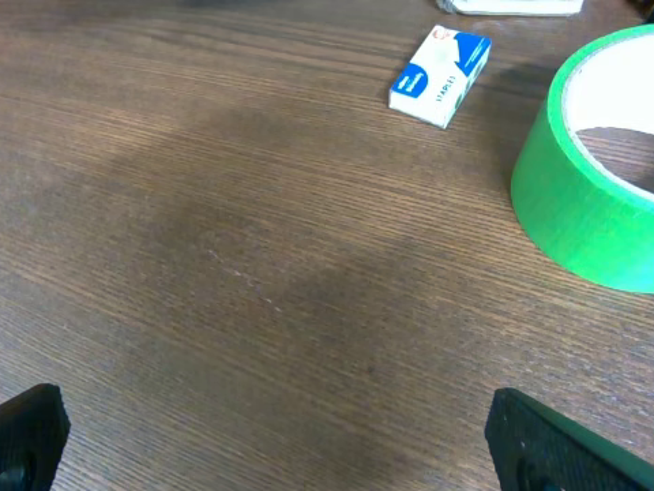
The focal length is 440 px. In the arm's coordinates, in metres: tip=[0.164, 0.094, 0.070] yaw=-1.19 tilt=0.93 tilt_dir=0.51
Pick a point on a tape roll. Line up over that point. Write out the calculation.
Tape roll: at (628, 237)
Spot straight below the gripper: (317, 438)
Offset right in the image ≈ 0.112 m
Offset up in the image ≈ 0.059 m
Image right, in the arm's axes = (cos(yaw), sin(yaw)) = (cos(-1.19), sin(-1.19)) = (0.372, -0.928)
Image up, in the arm's axes = (-sin(yaw), cos(yaw)) = (0.928, 0.372)
Move = offset right × image right + offset up × image up = 0.112 × (0.372, -0.928) + 0.059 × (0.928, 0.372) = (0.096, -0.082) m
Target = tip + move = (0.164, 0.094) + (0.096, -0.082) = (0.260, 0.012) m
Distance to move = √(0.096² + (-0.082)²) = 0.126 m
Already lined up (within 0.02 m)? 0.126 ≥ 0.02, so no
